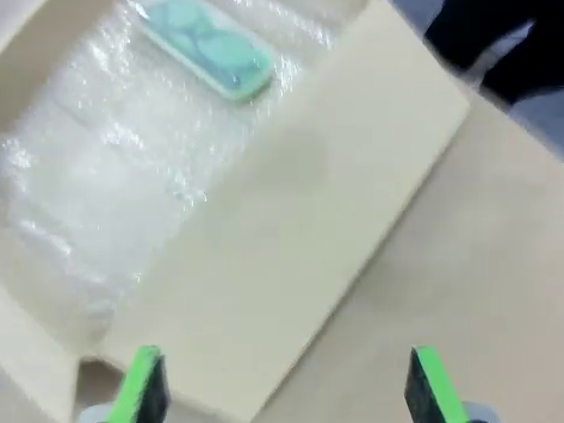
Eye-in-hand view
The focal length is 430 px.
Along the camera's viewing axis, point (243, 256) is 11.5in out.
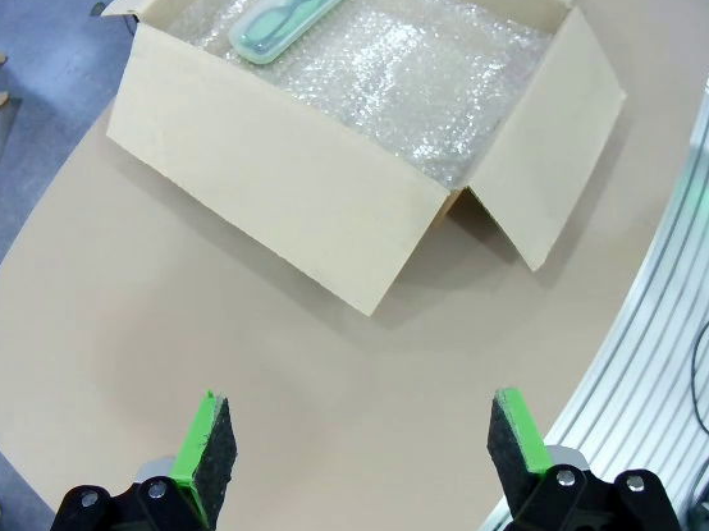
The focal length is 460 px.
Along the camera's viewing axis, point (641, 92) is 18.5in out.
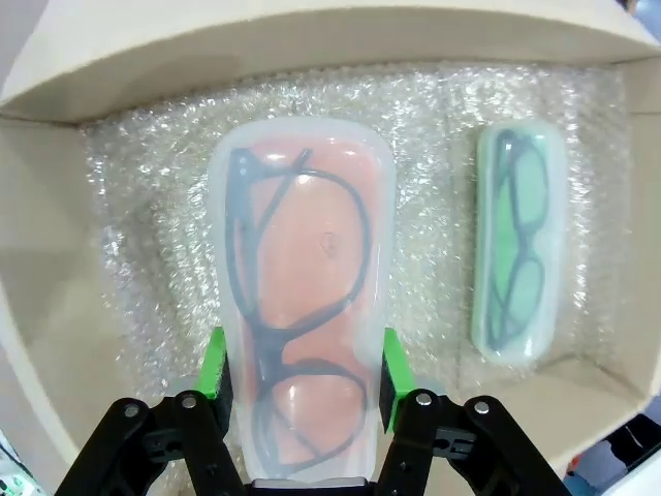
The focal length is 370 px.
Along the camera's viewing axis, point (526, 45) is 6.5in out.
